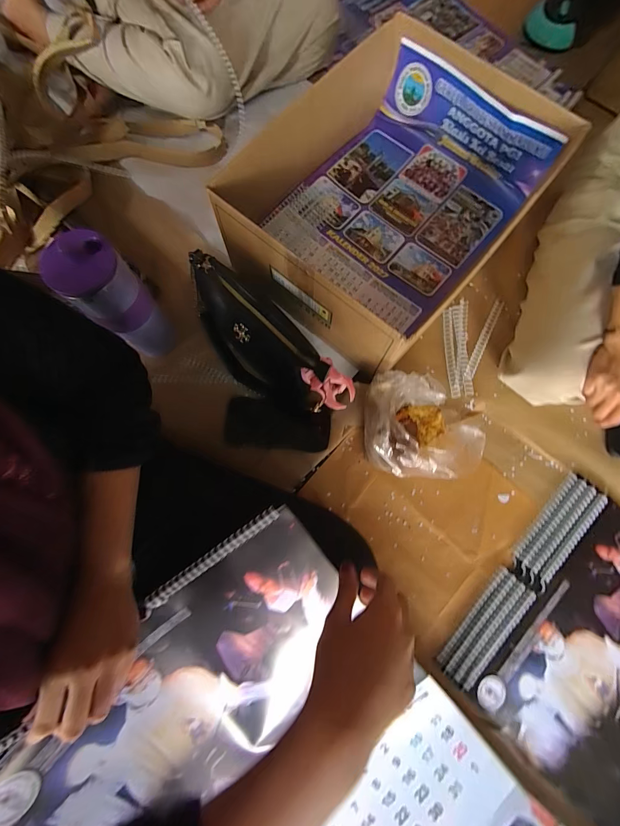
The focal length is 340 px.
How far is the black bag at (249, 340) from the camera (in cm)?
52.0
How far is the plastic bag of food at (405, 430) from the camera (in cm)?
52.1
